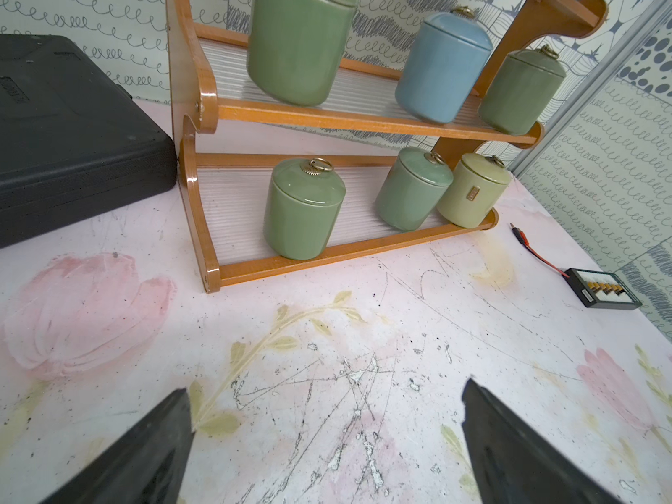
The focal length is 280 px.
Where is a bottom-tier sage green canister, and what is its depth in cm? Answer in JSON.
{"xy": [481, 175], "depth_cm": 41.0}
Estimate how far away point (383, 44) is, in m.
0.491
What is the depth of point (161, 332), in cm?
24.2
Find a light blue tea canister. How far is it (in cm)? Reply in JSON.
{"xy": [450, 51], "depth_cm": 26.6}
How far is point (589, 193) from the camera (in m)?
0.685
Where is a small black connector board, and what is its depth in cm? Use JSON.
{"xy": [599, 287], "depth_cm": 50.6}
